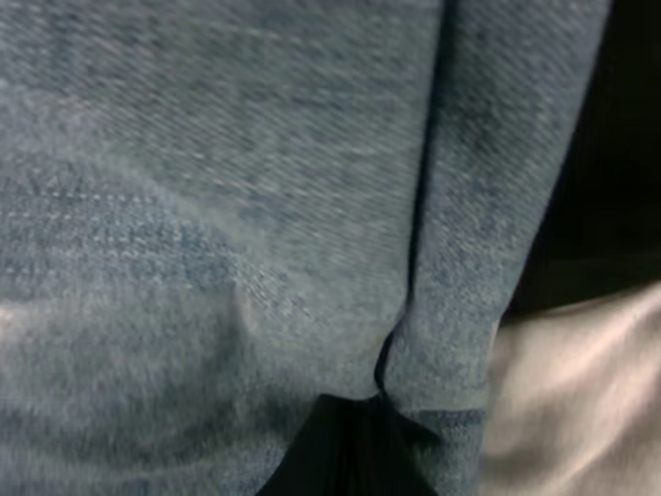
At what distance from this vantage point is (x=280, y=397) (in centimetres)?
9.5

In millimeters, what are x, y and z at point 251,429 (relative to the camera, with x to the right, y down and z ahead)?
(-17, 39, 96)

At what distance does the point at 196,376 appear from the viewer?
0.311 feet

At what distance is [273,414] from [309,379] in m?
0.012

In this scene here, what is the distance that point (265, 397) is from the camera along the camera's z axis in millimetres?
95

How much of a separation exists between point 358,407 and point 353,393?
0.047 ft

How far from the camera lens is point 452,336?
87 mm

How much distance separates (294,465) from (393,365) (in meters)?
0.035

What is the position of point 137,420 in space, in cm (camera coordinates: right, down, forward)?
(-4.1, 3.7, 9.7)

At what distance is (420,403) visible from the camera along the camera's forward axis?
0.298 ft

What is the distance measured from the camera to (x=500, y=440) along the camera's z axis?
3.80 inches

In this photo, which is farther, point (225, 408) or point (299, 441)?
point (225, 408)

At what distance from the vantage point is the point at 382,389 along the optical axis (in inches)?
3.68

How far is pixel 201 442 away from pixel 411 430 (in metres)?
0.045

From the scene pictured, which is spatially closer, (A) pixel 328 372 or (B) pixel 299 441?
(B) pixel 299 441

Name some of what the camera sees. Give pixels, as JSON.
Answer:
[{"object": "white garment", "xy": [601, 400]}]

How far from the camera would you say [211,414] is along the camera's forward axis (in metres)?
0.096

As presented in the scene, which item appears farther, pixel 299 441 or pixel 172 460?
pixel 172 460
